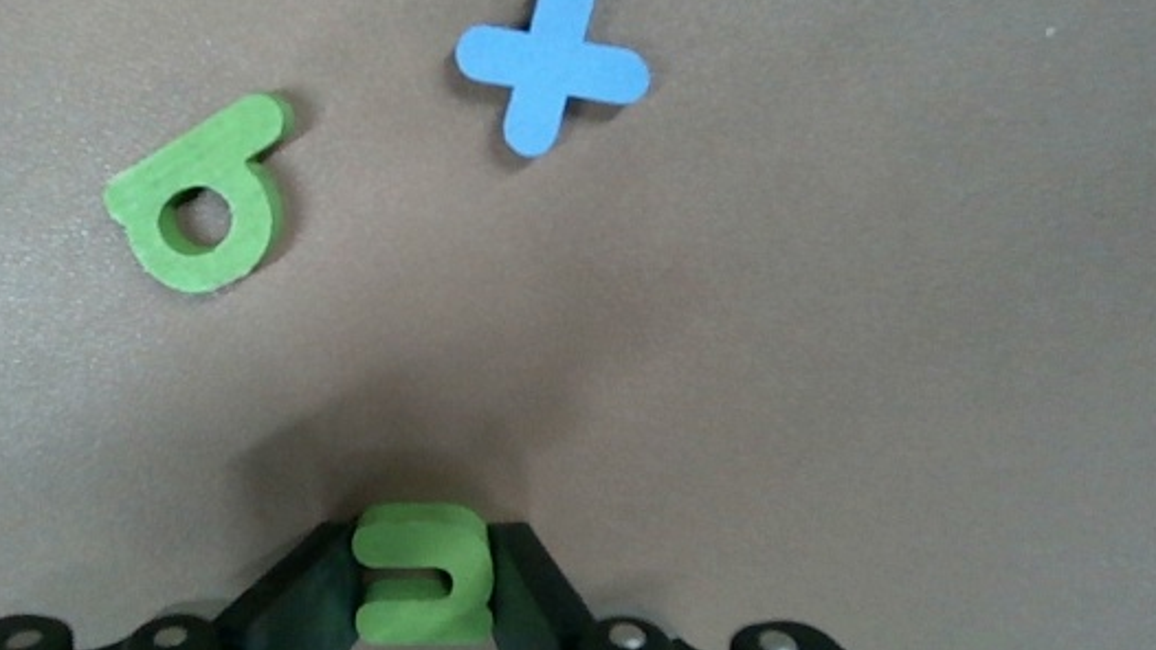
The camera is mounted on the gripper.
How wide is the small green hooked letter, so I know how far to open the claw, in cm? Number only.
2
